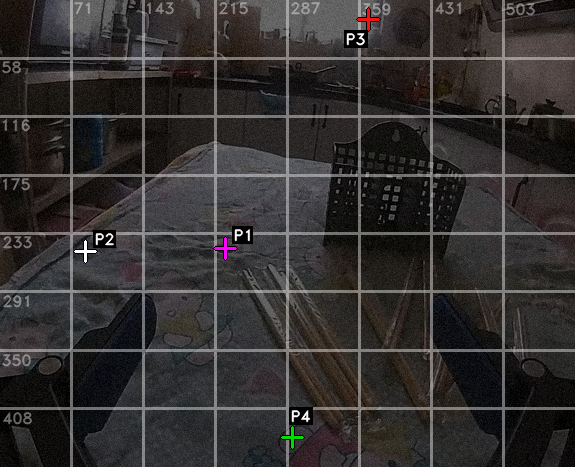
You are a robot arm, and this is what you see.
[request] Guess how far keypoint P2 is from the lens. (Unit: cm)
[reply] 34.1 cm
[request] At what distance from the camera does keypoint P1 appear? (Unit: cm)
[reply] 39.5 cm
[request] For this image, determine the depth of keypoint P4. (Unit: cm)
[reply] 18.5 cm
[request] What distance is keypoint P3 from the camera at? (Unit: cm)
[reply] 206.1 cm
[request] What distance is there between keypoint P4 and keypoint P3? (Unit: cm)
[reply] 260.5 cm
